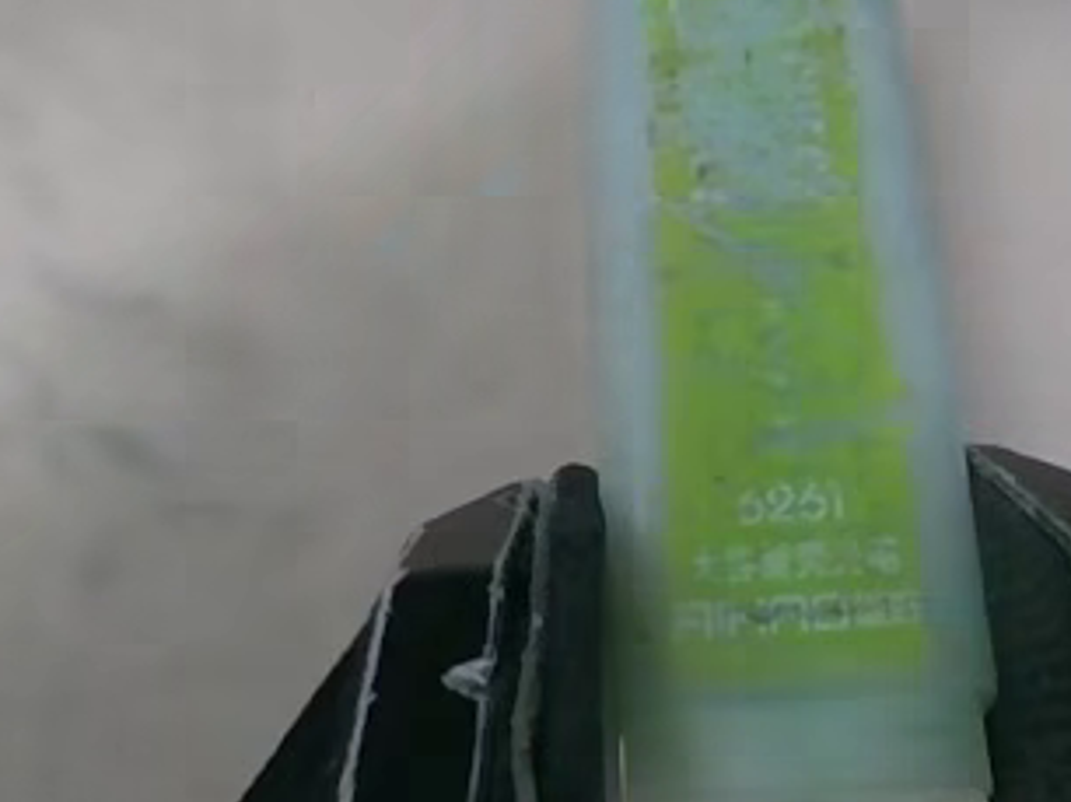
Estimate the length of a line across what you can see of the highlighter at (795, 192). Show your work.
True span ≈ 2.3 cm
Endpoints: (594, 207), (923, 184)
Span in the image = sqrt((923 - 594)^2 + (207 - 184)^2) = 330 px
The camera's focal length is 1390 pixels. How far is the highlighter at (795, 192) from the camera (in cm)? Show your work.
Distance = focal length * true span / span in the image = 1390 * 2.3 / 330 = 9.7 cm
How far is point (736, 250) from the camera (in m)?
0.093
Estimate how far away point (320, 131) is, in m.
0.169
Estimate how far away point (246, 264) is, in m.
0.160
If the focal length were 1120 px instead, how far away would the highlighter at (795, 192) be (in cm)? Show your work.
Distance = focal length * true span / span in the image = 1120 * 2.3 / 330 = 7.8 cm
